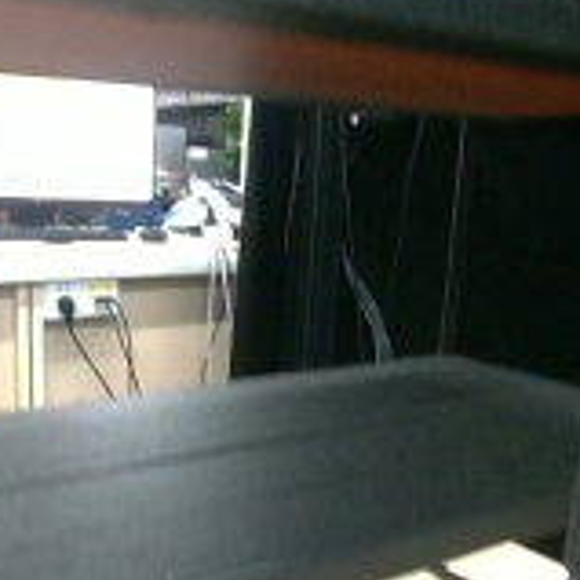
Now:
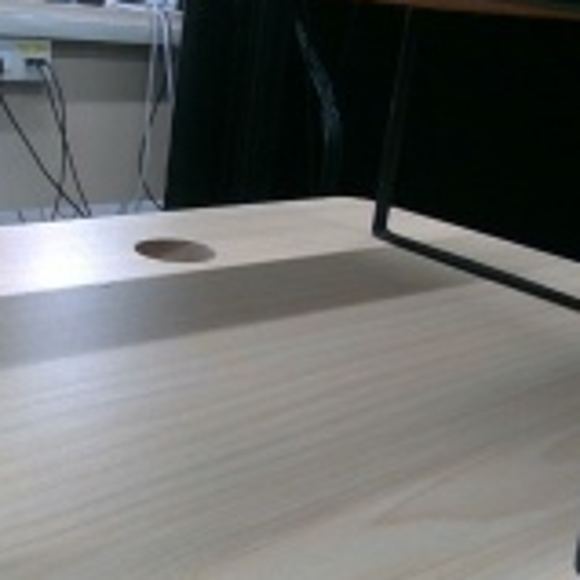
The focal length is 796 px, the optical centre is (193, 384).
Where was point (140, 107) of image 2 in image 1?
[201, 328]
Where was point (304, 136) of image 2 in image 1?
[357, 350]
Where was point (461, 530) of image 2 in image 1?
out of view
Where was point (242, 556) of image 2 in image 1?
out of view
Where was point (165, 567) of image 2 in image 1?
out of view
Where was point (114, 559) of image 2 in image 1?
out of view
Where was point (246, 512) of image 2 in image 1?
out of view
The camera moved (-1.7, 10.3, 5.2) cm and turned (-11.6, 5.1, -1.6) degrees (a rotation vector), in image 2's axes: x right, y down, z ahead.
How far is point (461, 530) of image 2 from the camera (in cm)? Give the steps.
Match in image 1: out of view, so can't triangulate
Estimated depth ≈ 27.5 cm
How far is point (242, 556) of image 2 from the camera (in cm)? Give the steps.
Match in image 1: out of view, so can't triangulate
Estimated depth ≈ 25.0 cm
